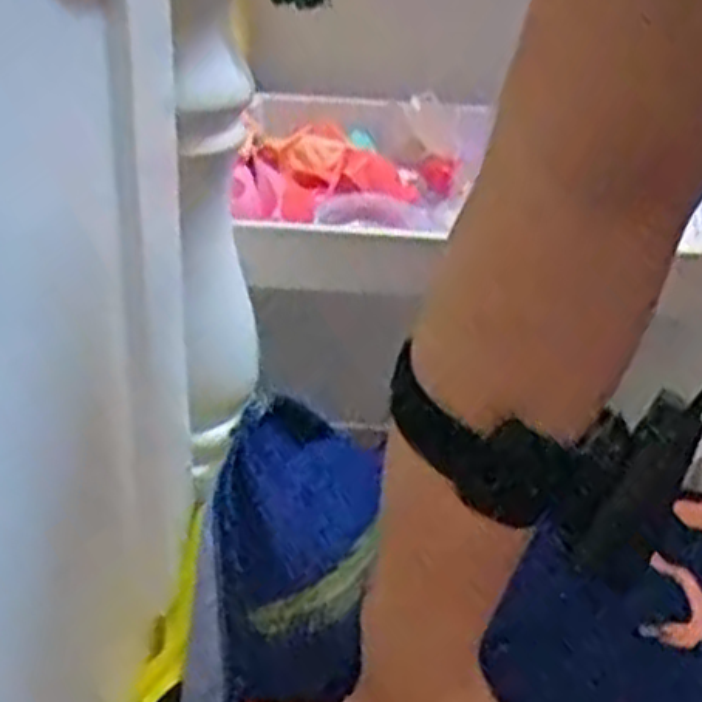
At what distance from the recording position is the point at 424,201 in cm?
67.6

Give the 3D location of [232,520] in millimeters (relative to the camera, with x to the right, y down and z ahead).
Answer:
(-52, 74, 495)

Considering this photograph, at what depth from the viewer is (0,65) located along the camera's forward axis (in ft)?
0.967

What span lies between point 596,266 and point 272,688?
0.763 feet

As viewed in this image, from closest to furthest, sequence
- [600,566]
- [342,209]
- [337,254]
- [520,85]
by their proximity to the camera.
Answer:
[520,85], [600,566], [337,254], [342,209]

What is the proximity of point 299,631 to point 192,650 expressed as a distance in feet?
0.151

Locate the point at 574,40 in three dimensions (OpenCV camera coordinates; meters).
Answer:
(0.070, -0.097, 0.344)

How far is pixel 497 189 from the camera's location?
0.354 metres

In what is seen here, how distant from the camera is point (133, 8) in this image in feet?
1.189

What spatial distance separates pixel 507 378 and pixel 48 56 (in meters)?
0.173

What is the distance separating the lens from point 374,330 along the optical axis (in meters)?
0.554

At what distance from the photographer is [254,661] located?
477 mm

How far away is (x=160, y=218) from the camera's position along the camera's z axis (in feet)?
1.386

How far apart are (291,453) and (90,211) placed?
18.3 centimetres

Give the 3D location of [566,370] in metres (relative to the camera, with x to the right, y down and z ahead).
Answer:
(0.072, 0.006, 0.369)

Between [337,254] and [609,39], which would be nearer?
[609,39]

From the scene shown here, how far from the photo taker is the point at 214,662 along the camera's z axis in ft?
1.555

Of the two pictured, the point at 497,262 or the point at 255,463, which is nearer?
the point at 497,262

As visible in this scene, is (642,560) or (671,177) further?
(642,560)

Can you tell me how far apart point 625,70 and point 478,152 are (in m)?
0.335

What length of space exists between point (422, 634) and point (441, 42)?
1.240 feet

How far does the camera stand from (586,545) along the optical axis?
494mm

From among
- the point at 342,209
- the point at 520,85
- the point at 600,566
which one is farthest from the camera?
the point at 342,209
